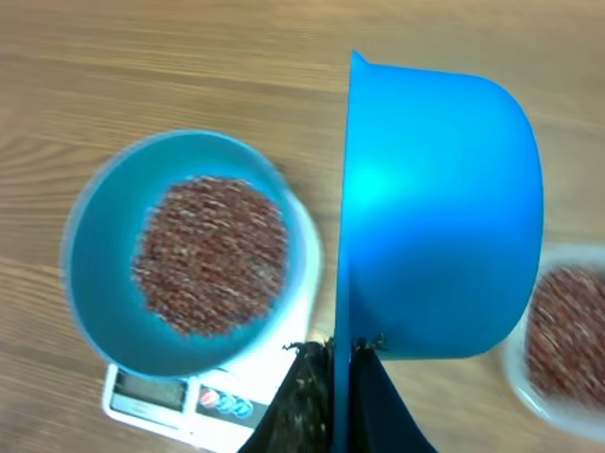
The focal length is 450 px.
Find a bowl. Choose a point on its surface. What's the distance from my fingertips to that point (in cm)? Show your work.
Where the fingertips would meet: at (347, 366), depth ≈ 9.5 cm
Bowl: at (180, 154), depth ≈ 33.5 cm
Forward = object depth − fingertip depth = 33.5 − 9.5 = 24.0 cm
Right of the fingertips ≈ -12.5 cm
Down from the fingertips ≈ -6.9 cm
Straight-line distance = √(forward² + right² + down²) = √(24.0² + (-12.5)² + (-6.9)²) = 27.9 cm
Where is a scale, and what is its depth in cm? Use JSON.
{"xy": [202, 410], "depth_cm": 35.6}
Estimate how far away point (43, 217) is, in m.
0.431
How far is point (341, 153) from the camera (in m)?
0.409
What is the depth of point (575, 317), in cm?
31.1
